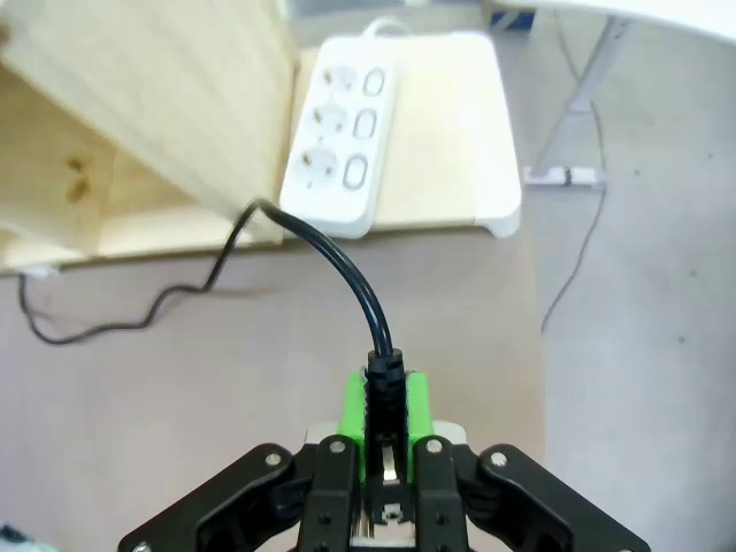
the spot at <581, 286> depth from viewpoint ... 1226 millimeters
the spot at <608, 52> observed depth ... 624 millimeters
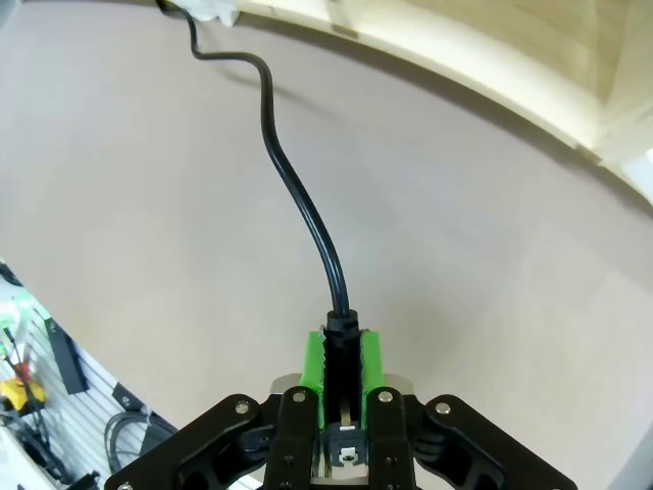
the spot at <289, 450> depth from viewpoint ... 79 millimeters
the spot at <559, 386> observed depth ... 263 millimeters
